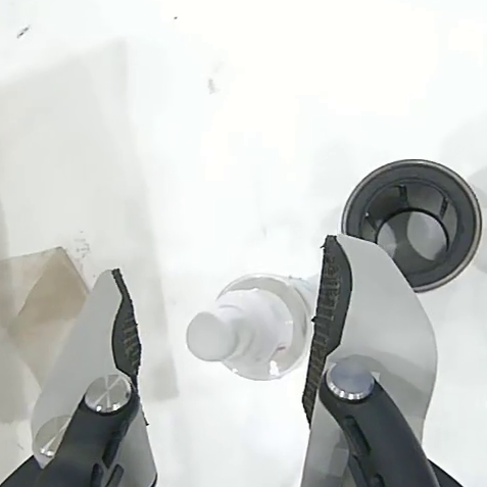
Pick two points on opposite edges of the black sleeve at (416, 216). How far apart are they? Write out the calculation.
True span ≈ 5.0 cm
Opposite edges: (367, 176), (471, 260)
Apparent span = √((471 − 367)² + (260 − 176)²) = 134 px
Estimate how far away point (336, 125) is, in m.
0.27
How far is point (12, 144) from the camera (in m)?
0.34
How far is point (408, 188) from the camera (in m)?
0.20
